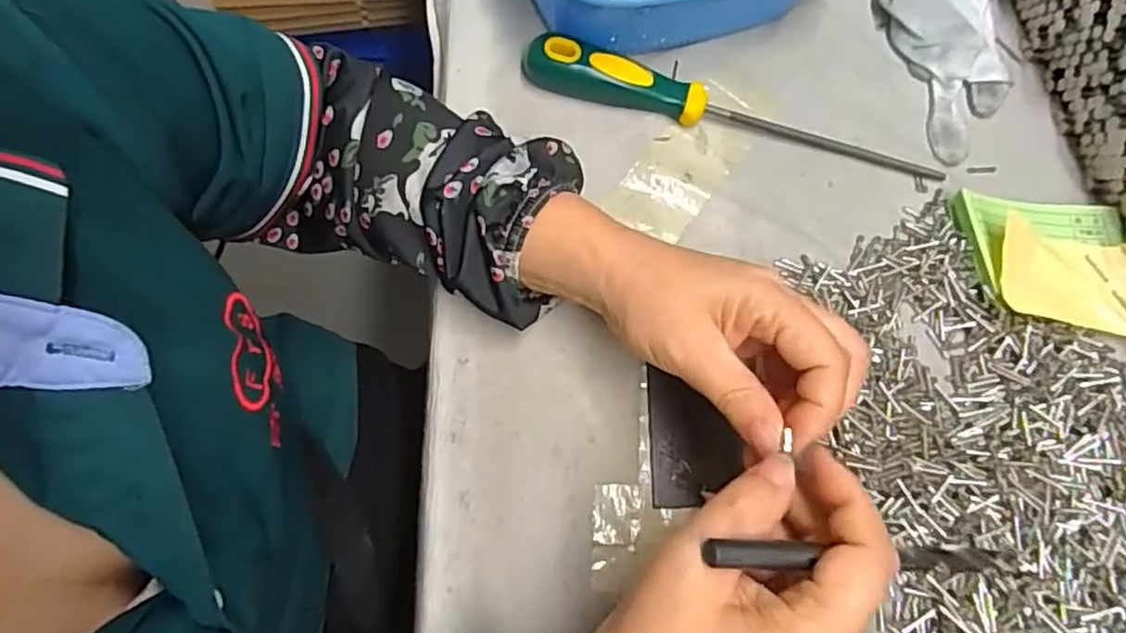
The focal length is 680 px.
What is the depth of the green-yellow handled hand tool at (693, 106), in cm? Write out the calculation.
Opposite edges: (528, 42), (943, 180)
True size across the line of sight: about 25.5 cm
Size in the image = sqrt((943 - 528)^2 + (180 - 42)^2) = 437 px
Depth = focal length * true size / size in the image = 680 * 25.5 / 437 = 39.7 cm
